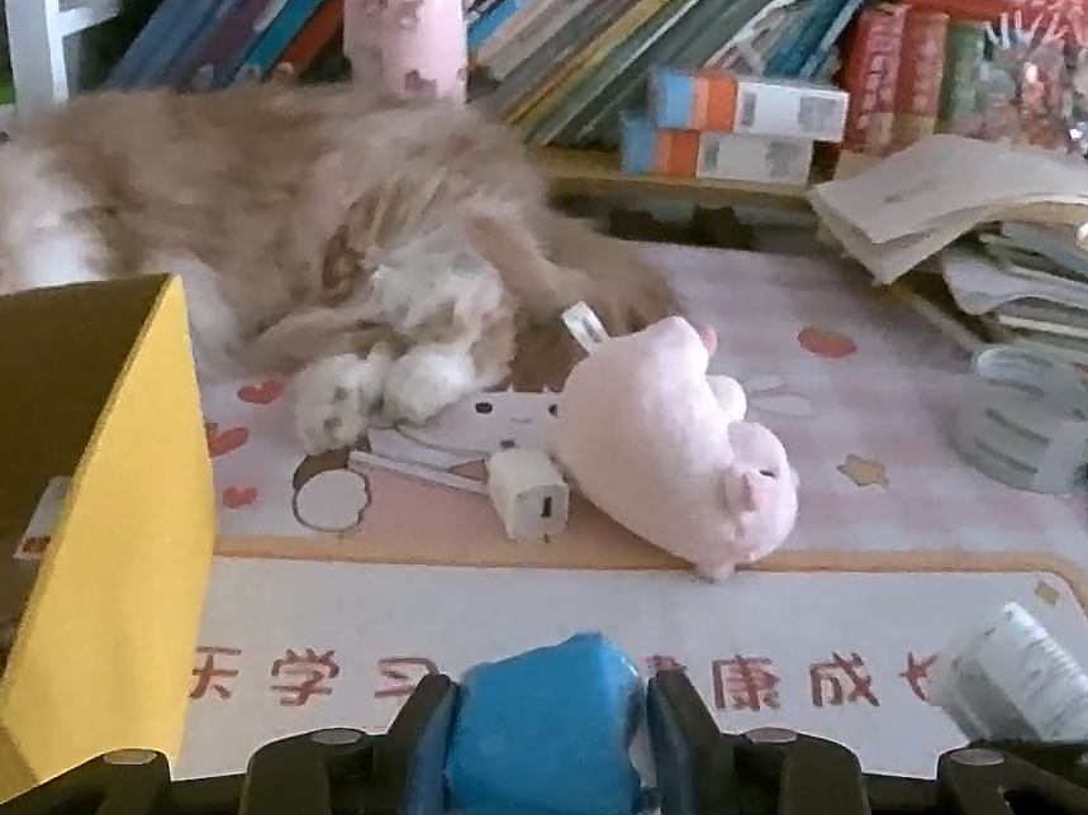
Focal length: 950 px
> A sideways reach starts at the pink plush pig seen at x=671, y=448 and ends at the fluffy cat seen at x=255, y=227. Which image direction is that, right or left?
left
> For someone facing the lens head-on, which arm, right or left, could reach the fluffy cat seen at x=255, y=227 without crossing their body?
right
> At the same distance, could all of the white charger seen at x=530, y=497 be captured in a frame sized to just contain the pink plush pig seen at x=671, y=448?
yes
